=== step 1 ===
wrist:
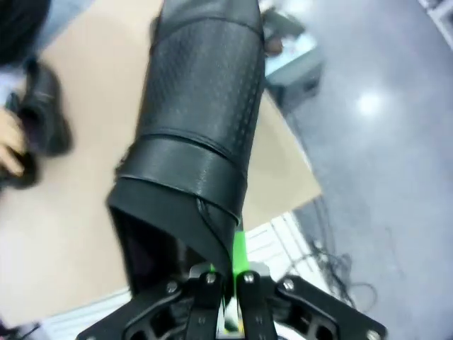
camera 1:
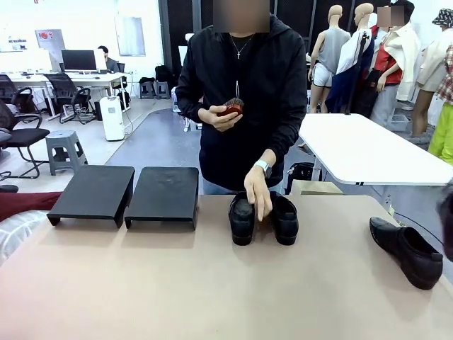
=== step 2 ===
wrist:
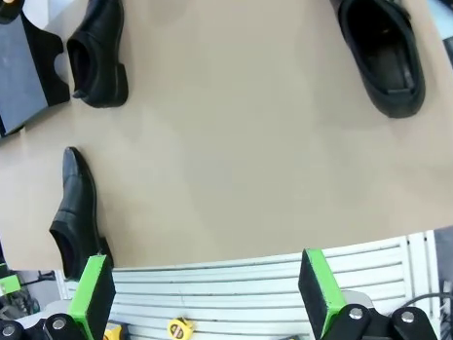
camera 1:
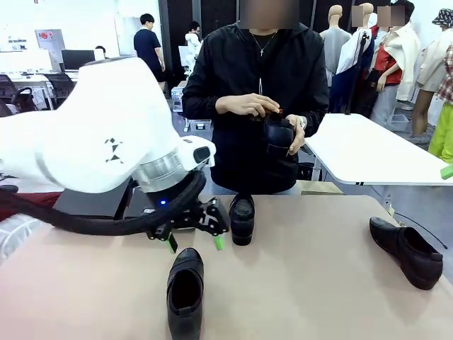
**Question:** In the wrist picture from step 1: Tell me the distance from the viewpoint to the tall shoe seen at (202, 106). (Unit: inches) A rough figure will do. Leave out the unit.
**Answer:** 5

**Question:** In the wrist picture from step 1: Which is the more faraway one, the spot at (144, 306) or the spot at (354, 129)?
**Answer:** spot at (354, 129)

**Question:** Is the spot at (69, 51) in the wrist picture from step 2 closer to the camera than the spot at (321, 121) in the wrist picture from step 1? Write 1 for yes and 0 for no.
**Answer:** 1

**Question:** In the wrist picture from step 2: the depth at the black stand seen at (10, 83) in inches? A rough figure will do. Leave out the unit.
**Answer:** 27

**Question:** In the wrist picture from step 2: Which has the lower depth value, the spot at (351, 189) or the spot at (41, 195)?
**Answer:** spot at (351, 189)

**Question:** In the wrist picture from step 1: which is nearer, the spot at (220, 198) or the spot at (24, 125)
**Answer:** spot at (220, 198)

